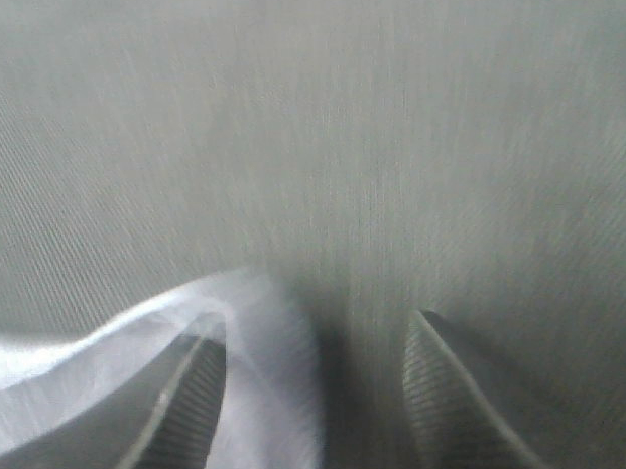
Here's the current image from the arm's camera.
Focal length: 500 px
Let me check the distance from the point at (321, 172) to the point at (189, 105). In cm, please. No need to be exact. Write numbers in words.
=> Eight centimetres.
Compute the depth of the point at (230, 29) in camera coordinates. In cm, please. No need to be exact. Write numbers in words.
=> Twenty-three centimetres.
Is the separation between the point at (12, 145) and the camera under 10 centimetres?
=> Nope.
